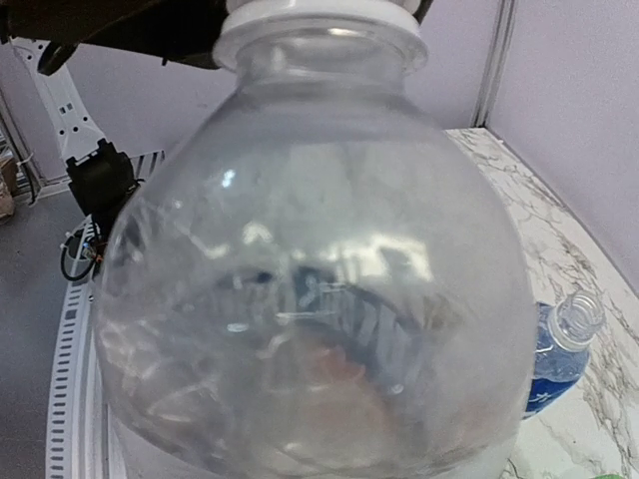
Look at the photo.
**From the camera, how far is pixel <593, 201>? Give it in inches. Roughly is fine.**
18

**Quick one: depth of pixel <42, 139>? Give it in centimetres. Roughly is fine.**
51

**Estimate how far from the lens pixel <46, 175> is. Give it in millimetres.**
567

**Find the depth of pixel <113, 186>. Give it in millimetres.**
387

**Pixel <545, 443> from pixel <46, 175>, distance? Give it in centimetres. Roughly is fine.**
93

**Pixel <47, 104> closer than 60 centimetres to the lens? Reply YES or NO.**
YES

